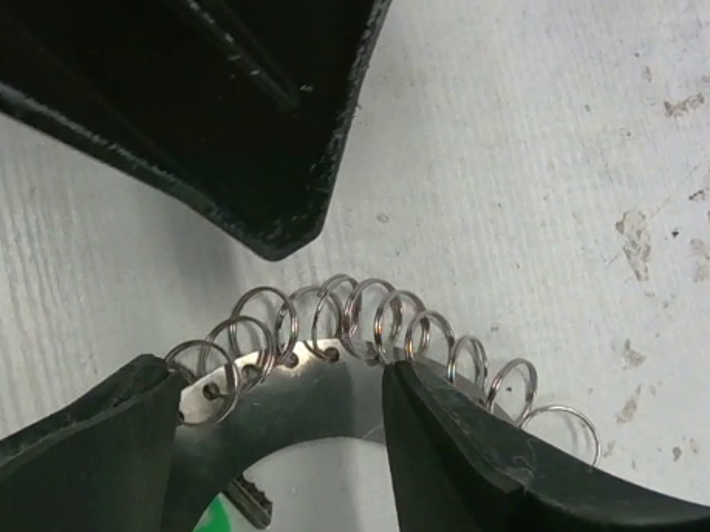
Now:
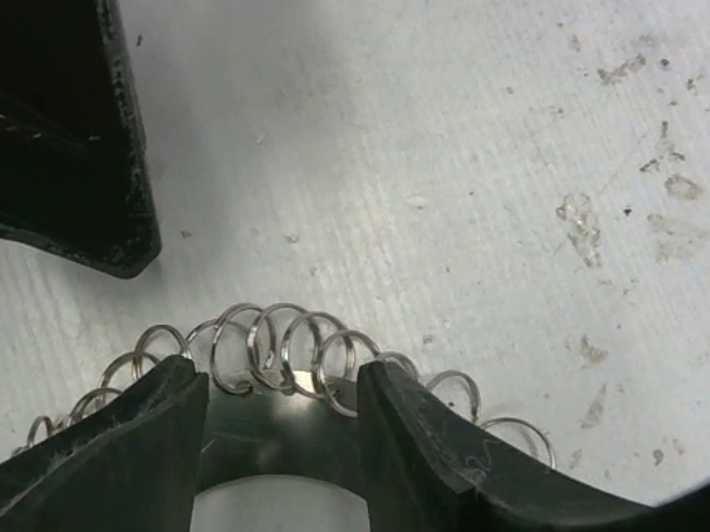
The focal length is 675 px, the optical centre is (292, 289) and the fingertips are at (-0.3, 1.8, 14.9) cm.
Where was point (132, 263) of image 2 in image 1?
[286, 243]
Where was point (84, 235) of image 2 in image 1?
[248, 203]
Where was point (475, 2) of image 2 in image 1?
[566, 20]
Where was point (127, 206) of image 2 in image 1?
[308, 176]
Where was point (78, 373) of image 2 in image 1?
[170, 323]
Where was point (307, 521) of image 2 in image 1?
[371, 484]
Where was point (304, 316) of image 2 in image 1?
[391, 293]
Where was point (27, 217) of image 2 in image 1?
[194, 171]
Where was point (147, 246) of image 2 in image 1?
[310, 226]
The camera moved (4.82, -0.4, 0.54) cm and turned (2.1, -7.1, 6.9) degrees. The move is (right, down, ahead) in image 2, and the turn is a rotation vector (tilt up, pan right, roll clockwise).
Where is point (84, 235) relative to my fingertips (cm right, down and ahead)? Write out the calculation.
In image 1: (248, 203)
Lens distortion: small
Without the rotation = (248, 203) rotated by (-2.1, 7.1, -6.9) degrees = (323, 229)
Shift in x = 323 - 84 = 239 px
Pixels from centre = 323 - 292 = 31 px
Depth = (focal length * move right - pixels from centre * move ahead) / shift = (675 * 4.82 - 31 * 0.54) / 239 = (3253.5 - 16.74) / 239 = 3236.76 / 239 = 13.5 cm
Right of the camera = (x - centre x) * depth / focal length = (84 - 292) * 13.5 / 675 = -4.2 cm
Down from the camera = (y - centre y) * depth / focal length = (235 - 289) * 13.5 / 675 = -1.1 cm
From the fingertips = (right, down, depth) - fingertips = (-4.2, -1.1, 13.5) - (-0.3, 1.8, 14.9) = (-3.9, -2.9, -1.4) cm
Between the fingers? no
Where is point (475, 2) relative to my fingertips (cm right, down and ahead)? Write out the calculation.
In image 1: (566, 20)
Lens distortion: small
Without the rotation = (566, 20) rotated by (-2.1, 7.1, -6.9) degrees = (628, -3)
Shift in x = 628 - 475 = 153 px
Pixels from centre = 628 - 292 = 336 px
Depth = (focal length * move right - pixels from centre * move ahead) / shift = (675 * 4.82 - 336 * 0.54) / 153 = (3253.5 - 181.44) / 153 = 3072.06 / 153 = 20.1 cm
Right of the camera = (x - centre x) * depth / focal length = (475 - 292) * 20.1 / 675 = 5.4 cm
Down from the camera = (y - centre y) * depth / focal length = (2 - 289) * 20.1 / 675 = -8.5 cm
From the fingertips = (right, down, depth) - fingertips = (5.4, -8.5, 20.1) - (-0.3, 1.8, 14.9) = (5.7, -10.3, 5.2) cm
Between the fingers? no
